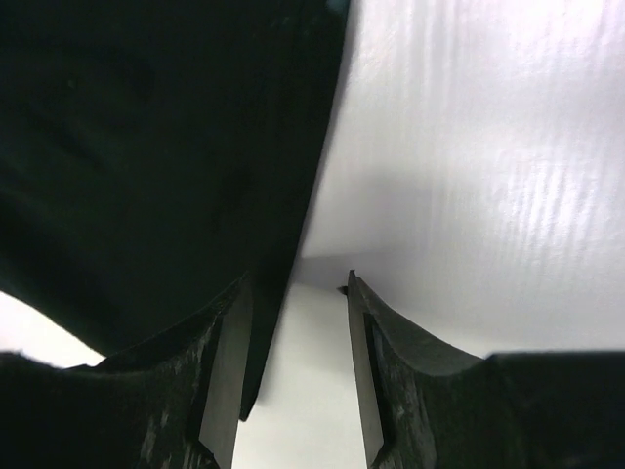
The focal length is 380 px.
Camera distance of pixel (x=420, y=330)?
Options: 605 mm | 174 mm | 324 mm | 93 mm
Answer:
93 mm
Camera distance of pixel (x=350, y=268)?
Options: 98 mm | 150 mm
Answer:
150 mm
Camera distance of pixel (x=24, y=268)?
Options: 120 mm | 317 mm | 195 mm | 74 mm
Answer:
195 mm
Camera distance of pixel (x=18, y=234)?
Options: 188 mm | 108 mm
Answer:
188 mm
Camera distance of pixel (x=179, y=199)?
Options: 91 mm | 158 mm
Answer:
158 mm
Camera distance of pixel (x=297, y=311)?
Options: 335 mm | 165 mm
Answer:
165 mm
